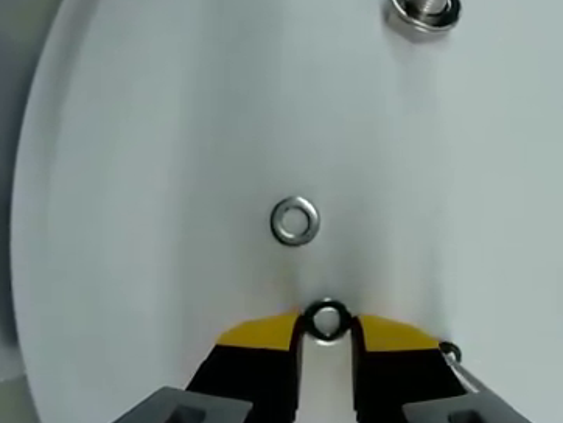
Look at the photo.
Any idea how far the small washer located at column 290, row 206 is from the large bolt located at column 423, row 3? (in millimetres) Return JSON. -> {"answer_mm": 105}
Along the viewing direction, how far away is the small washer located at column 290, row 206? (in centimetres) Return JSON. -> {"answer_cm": 13.1}
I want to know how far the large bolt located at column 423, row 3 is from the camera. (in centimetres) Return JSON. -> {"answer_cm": 12.6}
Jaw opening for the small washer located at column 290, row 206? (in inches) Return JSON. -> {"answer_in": 0.8}
